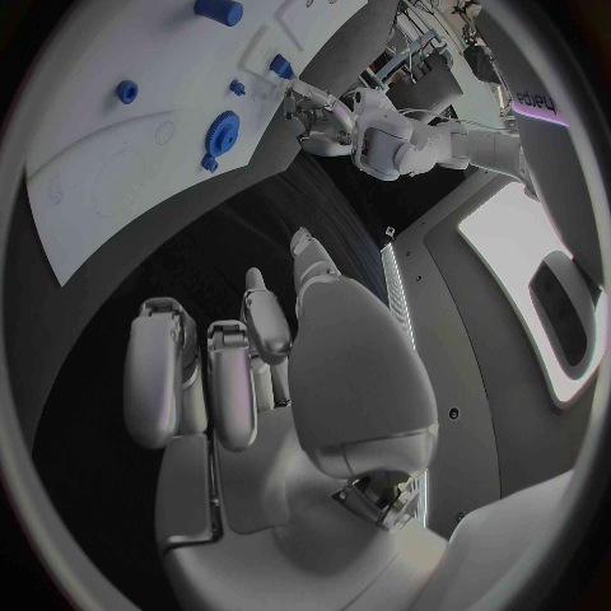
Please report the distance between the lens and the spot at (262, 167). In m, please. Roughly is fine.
0.5
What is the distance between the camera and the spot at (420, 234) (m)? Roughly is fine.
2.3
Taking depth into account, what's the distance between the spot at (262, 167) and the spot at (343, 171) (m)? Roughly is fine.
2.4
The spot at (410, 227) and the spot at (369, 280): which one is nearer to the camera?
spot at (369, 280)
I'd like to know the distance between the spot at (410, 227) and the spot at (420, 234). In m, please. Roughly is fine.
0.4
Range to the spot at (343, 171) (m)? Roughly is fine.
2.3
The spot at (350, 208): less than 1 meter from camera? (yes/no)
no
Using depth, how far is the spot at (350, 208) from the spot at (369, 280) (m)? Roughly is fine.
1.1
